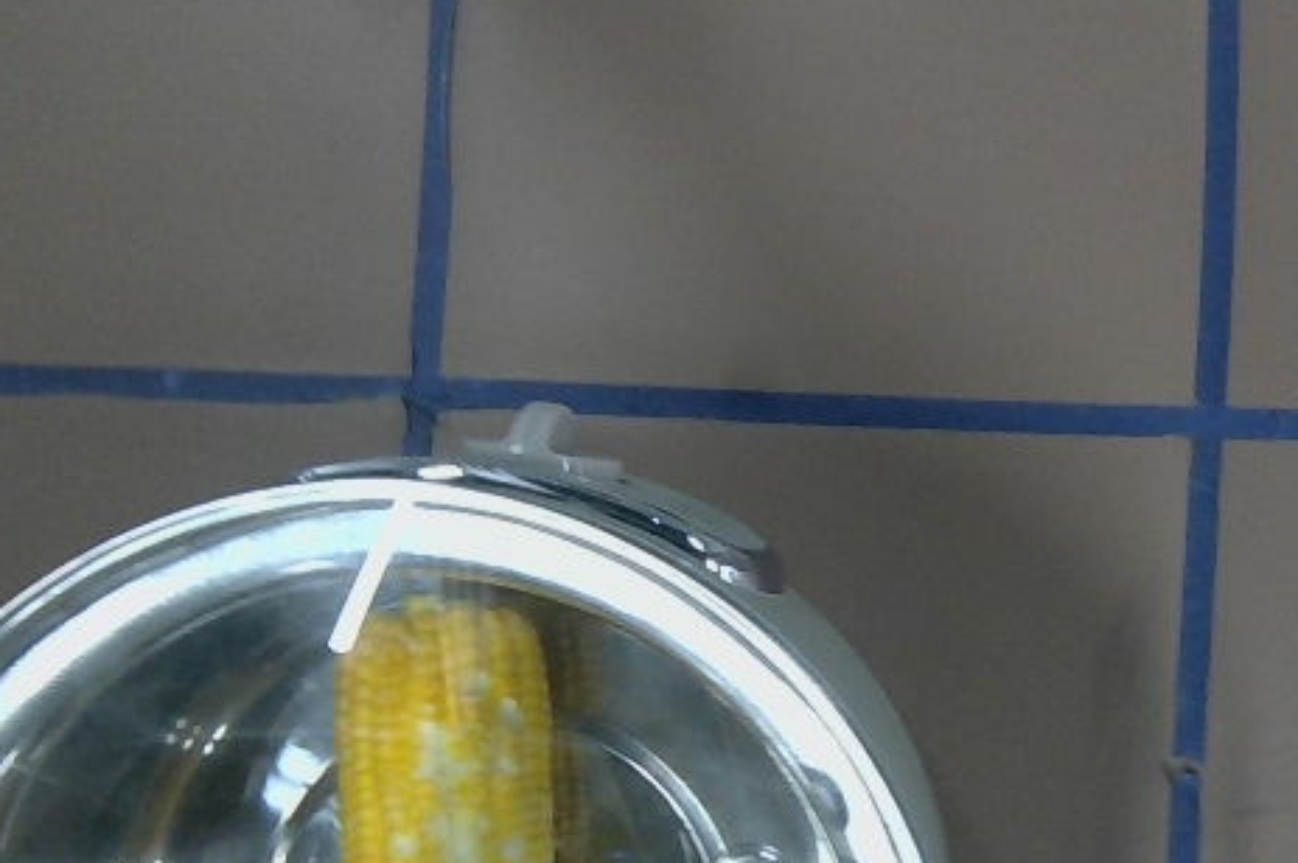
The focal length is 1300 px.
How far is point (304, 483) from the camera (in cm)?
26.6
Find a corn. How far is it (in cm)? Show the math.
Location: (444, 707)
Opposite edges: (343, 829), (553, 829)
Size in pixels = 553 - 343 = 210 px
True size ≈ 4.9 cm
Depth = focal length * true size / size in pixels = 1300 * 4.9 / 210 = 30.3 cm
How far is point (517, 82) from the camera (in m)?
0.402
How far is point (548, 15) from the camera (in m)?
0.402
